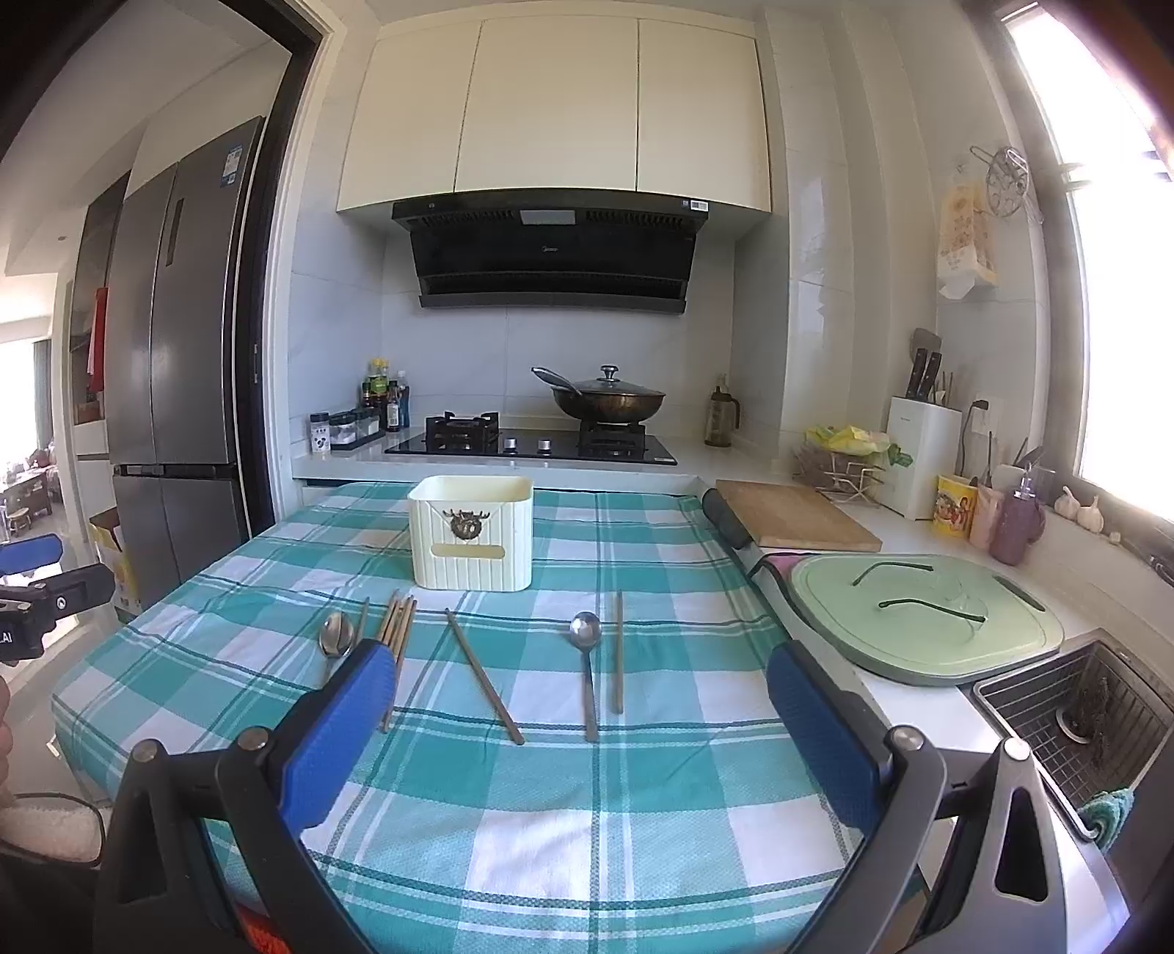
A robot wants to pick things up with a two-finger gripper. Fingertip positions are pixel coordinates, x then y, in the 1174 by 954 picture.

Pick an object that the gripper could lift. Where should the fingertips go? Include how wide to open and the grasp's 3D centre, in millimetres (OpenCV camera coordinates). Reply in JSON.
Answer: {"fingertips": [[561, 633], [609, 636]], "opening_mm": 54, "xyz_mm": [7, 141, 489]}

